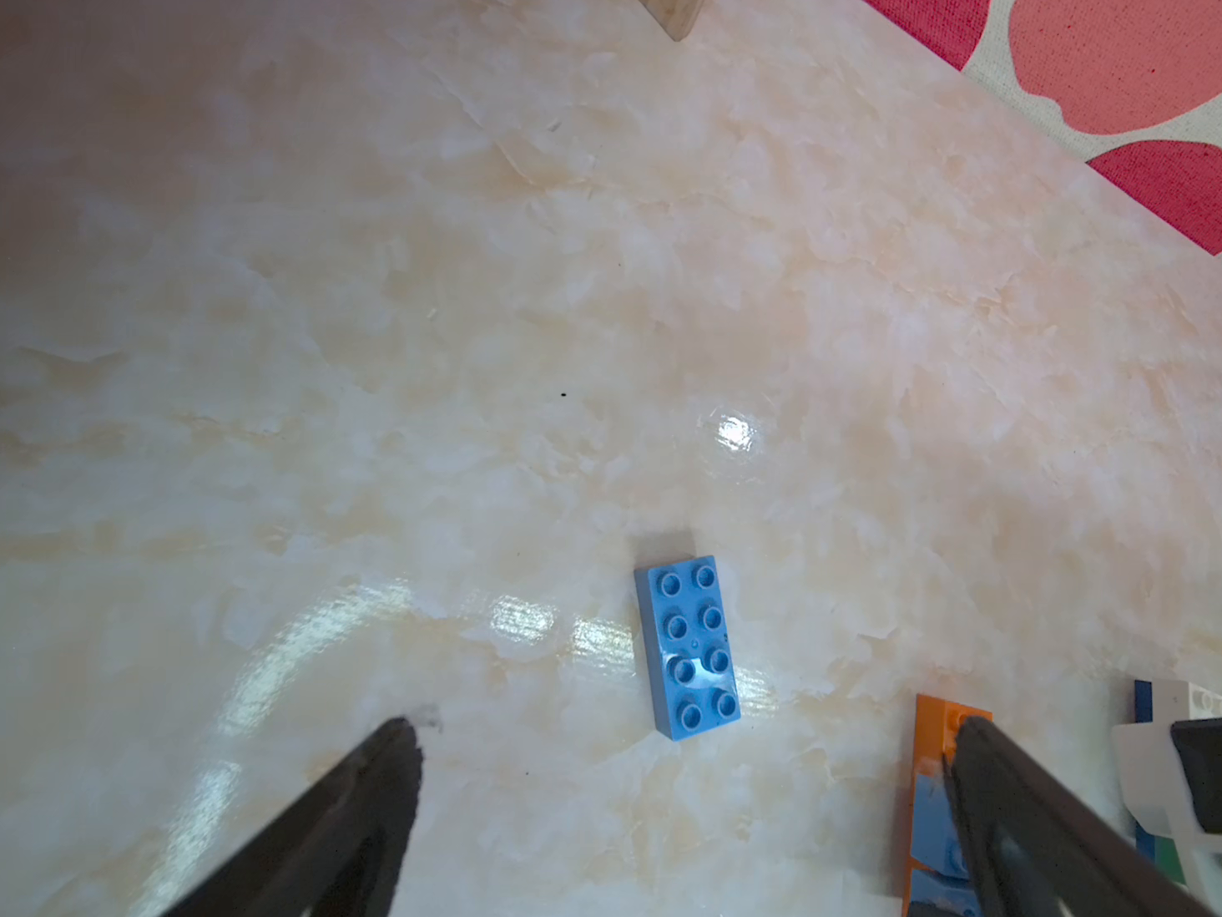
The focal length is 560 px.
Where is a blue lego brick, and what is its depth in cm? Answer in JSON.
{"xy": [686, 650], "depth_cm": 23.1}
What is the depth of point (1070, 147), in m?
0.507
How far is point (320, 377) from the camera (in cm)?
21.9
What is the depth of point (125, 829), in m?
0.171
